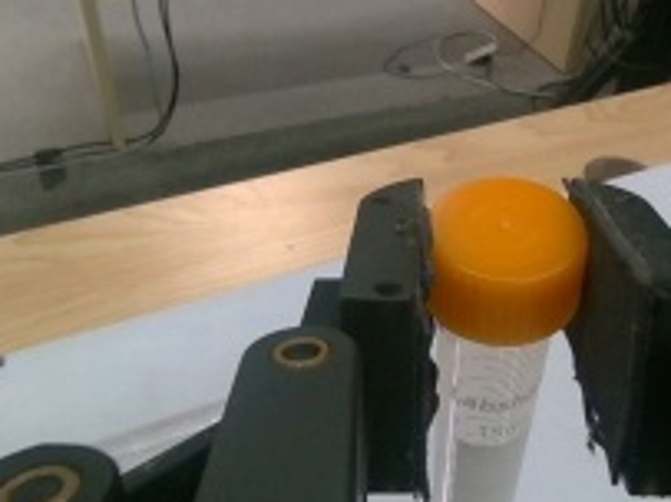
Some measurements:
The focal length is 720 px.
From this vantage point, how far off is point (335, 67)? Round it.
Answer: 1.9 meters from the camera.
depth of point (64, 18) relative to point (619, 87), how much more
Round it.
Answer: 0.6 meters.
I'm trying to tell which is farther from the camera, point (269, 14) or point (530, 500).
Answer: Point (269, 14) sits farther back.
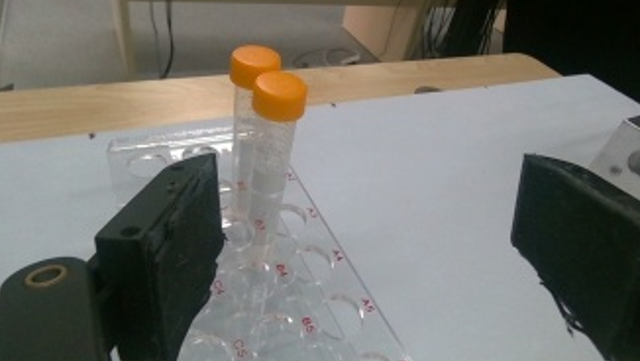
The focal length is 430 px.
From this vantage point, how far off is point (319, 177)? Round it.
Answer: 0.3 meters from the camera.
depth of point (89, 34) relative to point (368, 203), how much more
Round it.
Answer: 1.5 meters.
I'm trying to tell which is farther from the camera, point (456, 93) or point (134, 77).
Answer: Point (134, 77) sits farther back.
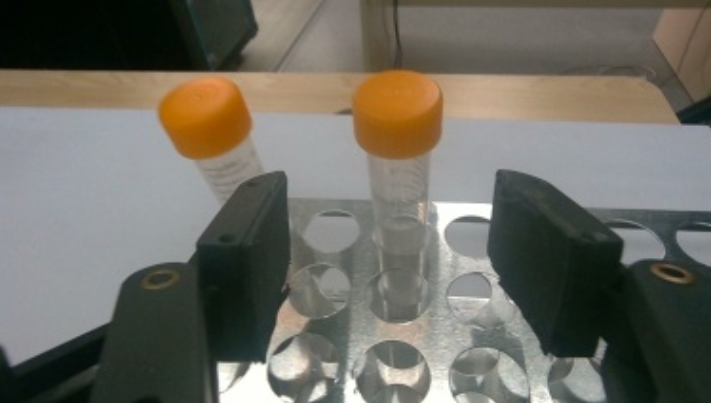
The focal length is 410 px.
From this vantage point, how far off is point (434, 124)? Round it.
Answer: 0.1 meters from the camera.
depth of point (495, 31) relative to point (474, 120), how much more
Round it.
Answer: 1.6 meters.
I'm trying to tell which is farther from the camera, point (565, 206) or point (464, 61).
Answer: Point (464, 61) sits farther back.
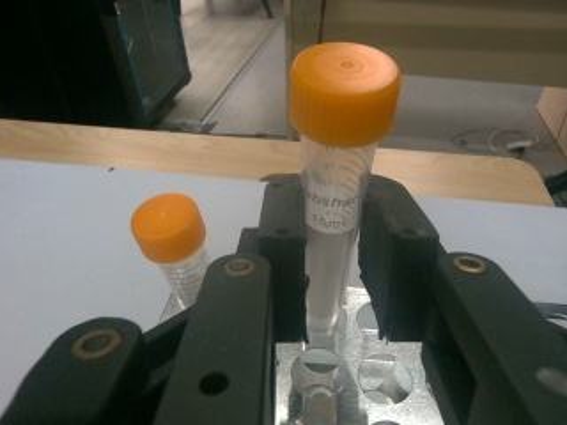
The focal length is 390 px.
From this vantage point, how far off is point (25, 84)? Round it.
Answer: 1.2 meters from the camera.
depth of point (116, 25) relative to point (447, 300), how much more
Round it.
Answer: 1.3 meters.
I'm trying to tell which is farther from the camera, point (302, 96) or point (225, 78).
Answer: Point (225, 78) sits farther back.
